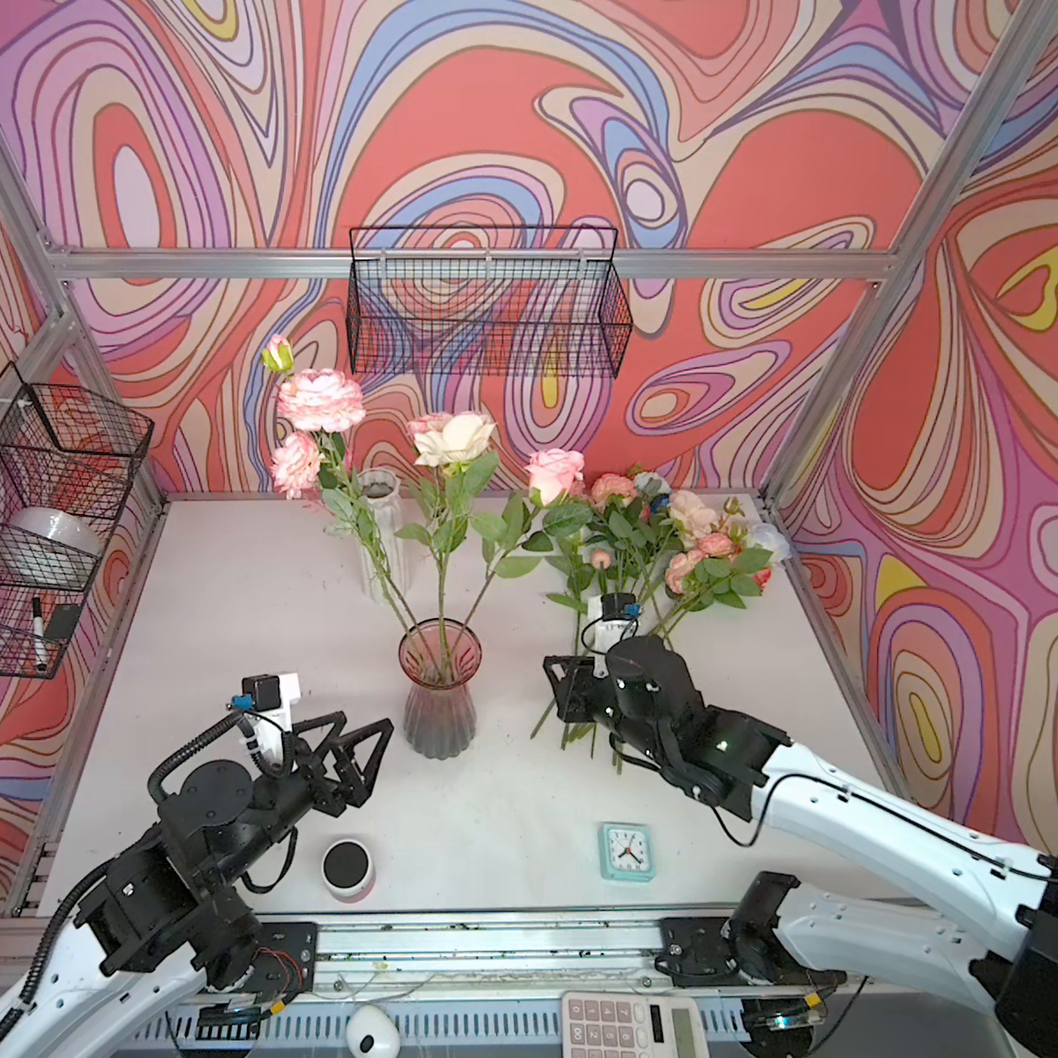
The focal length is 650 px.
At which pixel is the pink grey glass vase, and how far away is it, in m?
(439, 658), 0.808 m
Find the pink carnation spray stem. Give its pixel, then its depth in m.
(314, 406), 0.579 m
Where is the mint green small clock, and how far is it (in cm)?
(627, 850), 80.6 cm
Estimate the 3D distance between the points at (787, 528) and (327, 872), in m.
1.046
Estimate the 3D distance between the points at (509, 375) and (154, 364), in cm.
58.9
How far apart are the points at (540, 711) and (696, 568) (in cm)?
36.1
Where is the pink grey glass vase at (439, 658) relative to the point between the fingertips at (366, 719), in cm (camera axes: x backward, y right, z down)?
-11.3, 7.9, -4.9
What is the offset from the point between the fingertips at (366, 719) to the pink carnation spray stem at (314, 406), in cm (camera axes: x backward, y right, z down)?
11.6, -3.4, -31.0
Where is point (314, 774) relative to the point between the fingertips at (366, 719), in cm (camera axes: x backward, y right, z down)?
10.3, -3.6, 2.4
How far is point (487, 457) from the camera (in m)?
0.691
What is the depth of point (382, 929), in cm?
77.4
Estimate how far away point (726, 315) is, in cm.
102.8
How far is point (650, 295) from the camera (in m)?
1.007
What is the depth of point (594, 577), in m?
1.090
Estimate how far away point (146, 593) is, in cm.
109.2
